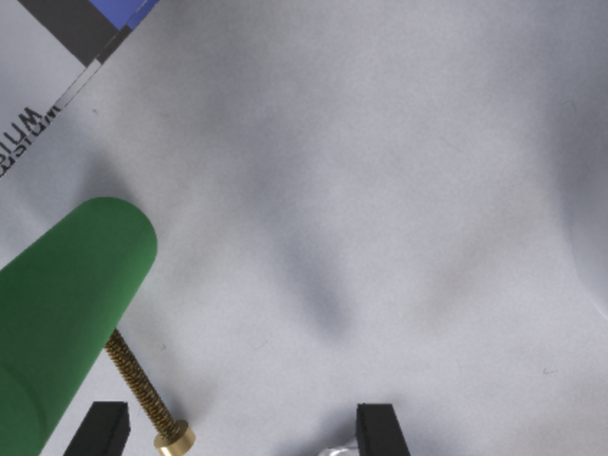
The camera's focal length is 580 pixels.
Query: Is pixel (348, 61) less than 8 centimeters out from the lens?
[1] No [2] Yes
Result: 1
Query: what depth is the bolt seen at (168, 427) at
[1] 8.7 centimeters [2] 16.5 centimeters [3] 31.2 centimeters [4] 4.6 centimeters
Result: 2
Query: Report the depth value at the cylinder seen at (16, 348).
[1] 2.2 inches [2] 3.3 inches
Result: 2
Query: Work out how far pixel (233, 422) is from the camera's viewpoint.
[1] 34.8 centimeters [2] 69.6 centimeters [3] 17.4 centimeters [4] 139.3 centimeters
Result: 3
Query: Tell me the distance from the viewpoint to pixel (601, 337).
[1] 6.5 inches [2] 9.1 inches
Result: 1
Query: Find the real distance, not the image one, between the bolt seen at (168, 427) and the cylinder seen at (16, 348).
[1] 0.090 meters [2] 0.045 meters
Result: 1
